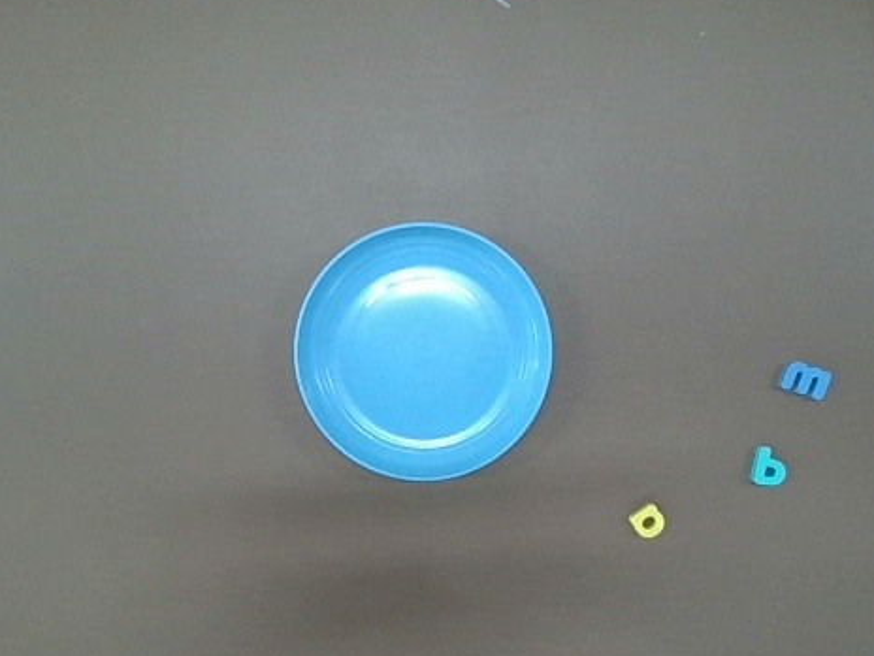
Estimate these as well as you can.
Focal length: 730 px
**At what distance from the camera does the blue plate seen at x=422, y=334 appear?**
around 57.3 cm

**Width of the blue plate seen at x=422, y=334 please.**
around 19.5 cm

